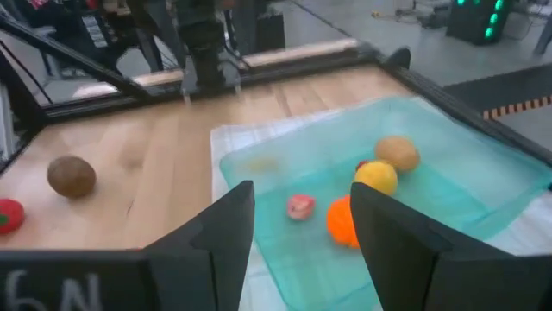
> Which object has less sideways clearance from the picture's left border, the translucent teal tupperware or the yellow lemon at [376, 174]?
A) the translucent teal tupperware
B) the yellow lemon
B) the yellow lemon
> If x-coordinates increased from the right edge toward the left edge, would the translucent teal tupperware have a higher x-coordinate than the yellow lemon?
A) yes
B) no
B) no
